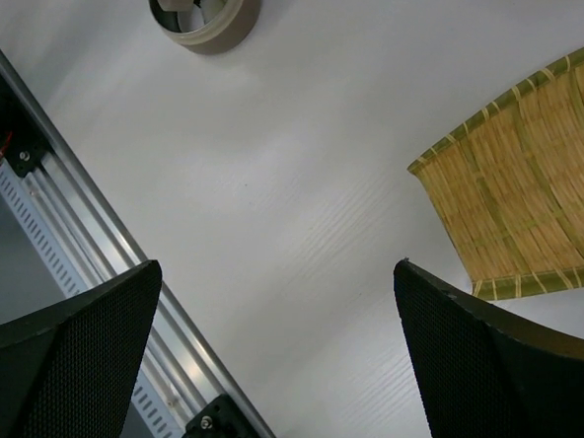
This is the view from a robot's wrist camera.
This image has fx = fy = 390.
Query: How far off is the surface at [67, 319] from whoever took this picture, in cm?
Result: 8.8 centimeters.
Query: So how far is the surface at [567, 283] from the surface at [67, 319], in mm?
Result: 328 millimeters.
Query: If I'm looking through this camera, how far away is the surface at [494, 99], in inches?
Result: 13.3 inches.
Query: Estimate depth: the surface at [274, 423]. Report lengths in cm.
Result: 40.6 centimeters.
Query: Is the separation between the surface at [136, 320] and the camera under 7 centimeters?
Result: No.
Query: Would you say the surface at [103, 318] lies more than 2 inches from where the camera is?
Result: Yes.
